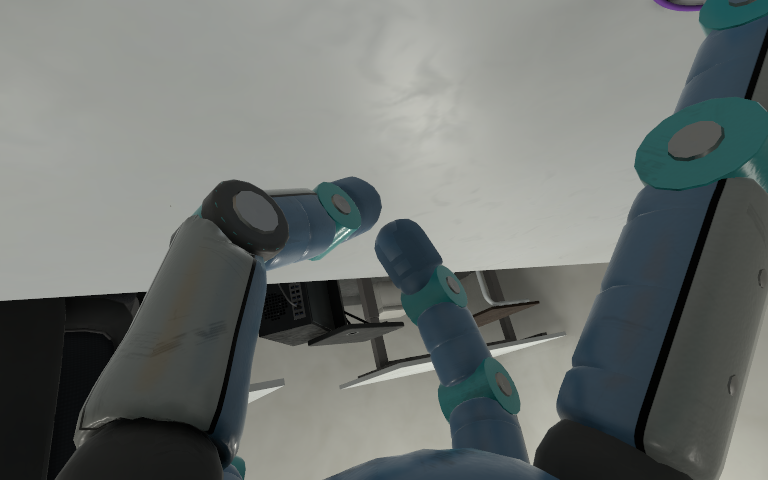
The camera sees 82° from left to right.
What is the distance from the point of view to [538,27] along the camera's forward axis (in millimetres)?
200

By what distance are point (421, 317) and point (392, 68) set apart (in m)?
0.131

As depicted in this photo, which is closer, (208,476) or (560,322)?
(208,476)

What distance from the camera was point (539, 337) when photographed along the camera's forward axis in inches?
103.95

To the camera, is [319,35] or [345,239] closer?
[345,239]

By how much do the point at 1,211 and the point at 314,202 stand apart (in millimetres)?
239

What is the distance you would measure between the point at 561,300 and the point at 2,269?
2968 mm

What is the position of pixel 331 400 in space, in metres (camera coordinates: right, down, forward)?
(-0.388, 1.186, 3.258)

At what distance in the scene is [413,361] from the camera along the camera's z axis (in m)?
2.147

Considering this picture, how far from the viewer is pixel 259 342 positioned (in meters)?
3.177

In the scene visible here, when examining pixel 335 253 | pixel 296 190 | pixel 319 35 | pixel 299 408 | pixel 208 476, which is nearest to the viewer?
pixel 208 476

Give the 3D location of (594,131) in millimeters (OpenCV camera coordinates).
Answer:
(146, -75, 306)

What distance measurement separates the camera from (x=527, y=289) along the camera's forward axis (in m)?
3.111

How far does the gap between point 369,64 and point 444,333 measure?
13.5 centimetres

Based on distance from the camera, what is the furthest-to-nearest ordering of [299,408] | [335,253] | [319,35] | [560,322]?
[299,408], [560,322], [335,253], [319,35]

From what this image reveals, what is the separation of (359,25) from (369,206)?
10.1 cm

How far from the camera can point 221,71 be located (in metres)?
0.182

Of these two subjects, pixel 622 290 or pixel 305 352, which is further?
pixel 305 352

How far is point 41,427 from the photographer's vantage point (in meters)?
0.864

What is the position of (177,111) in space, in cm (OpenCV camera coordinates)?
(-9.2, -5.8, 19.7)

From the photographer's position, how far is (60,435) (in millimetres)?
919

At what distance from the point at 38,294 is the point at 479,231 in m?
0.389

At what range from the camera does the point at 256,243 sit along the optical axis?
0.071 metres
